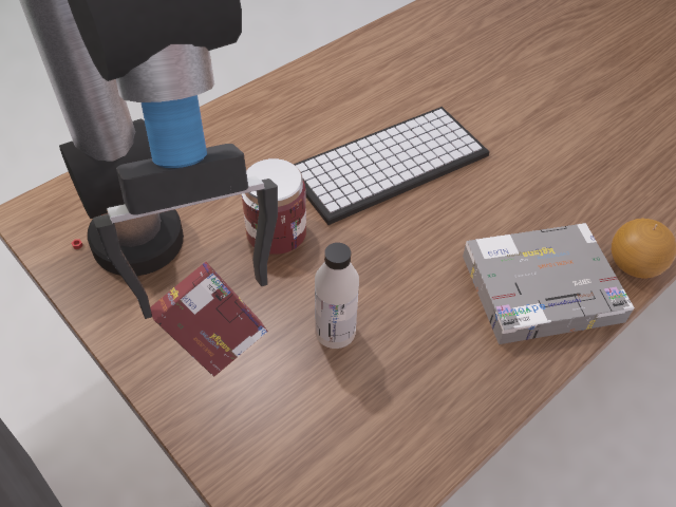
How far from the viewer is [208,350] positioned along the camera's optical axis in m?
0.661

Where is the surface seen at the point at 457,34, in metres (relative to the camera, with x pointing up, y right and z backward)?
(0.423, 0.231, -1.359)

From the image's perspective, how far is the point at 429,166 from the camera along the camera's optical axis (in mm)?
1099

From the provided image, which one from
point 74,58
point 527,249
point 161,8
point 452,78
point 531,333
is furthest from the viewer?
point 452,78

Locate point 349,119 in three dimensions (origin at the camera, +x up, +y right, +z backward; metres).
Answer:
(0.226, 0.019, -1.192)

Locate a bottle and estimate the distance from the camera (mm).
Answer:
(336, 298), 821 mm

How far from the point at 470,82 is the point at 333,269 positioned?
0.614m

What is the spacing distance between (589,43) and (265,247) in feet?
3.203

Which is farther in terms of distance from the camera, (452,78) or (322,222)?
(452,78)

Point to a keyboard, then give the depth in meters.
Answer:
[387,164], 1.100 meters

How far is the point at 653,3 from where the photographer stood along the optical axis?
1.445 meters

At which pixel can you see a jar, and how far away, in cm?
[288, 205], 93.3 cm

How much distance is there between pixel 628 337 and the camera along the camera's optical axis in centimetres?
171.7

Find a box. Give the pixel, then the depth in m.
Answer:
(208, 319), 0.649 m

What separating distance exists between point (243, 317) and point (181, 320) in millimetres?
59

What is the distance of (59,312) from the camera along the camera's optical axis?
0.936 metres

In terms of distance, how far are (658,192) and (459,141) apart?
0.319 metres

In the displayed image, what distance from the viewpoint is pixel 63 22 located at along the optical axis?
0.744 m

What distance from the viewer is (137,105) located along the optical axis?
223.5 cm

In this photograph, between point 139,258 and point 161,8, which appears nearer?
point 161,8

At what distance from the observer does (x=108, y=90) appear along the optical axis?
0.809 meters
